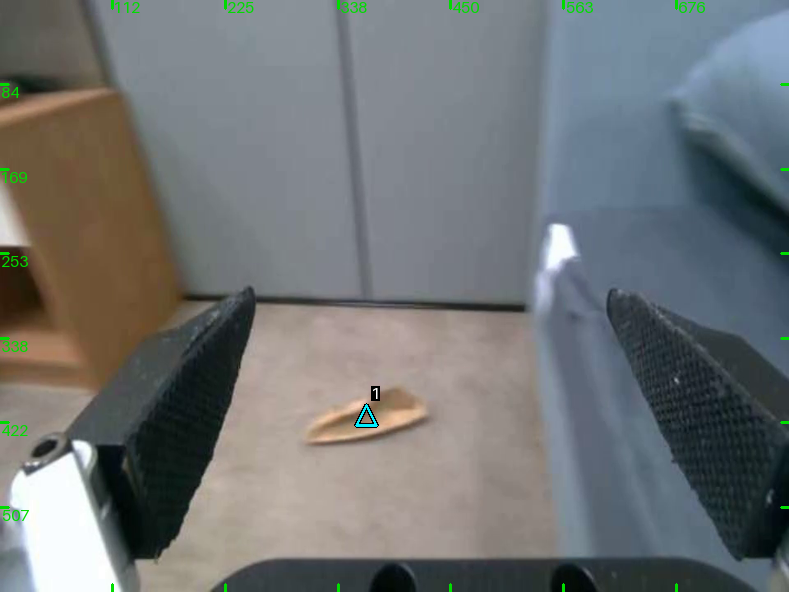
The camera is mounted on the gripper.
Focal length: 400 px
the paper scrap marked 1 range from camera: 77.7 cm
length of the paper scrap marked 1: 23.2 cm
